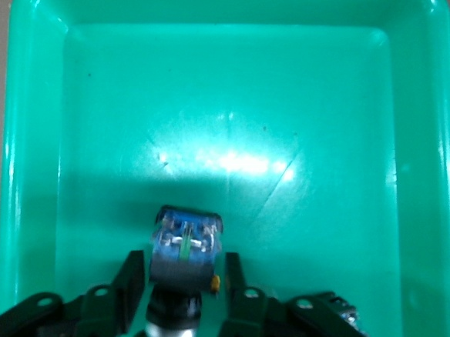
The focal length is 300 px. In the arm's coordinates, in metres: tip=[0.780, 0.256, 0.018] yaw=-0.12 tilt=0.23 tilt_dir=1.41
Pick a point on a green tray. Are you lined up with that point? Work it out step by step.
Green tray: at (277, 104)
Spot straight below the gripper: (185, 269)
Gap right in the image ≈ 0.060 m
Gap up in the image ≈ 0.098 m
Image right, in the arm's axes = (cos(yaw), sin(yaw)) = (cos(-0.12), sin(-0.12)) = (0.993, -0.120)
Image up, in the arm's axes = (-sin(yaw), cos(yaw)) = (0.120, 0.993)
Move = gap right · image right + gap up · image up = 0.060 · (0.993, -0.120) + 0.098 · (0.120, 0.993) = (0.071, 0.090) m
Goal = tip + move = (0.780, 0.256) + (0.071, 0.090) = (0.851, 0.346) m
Distance to move = √(0.071² + 0.090²) = 0.115 m
Lined up (within 0.02 m)? 0.115 ≥ 0.02, so no
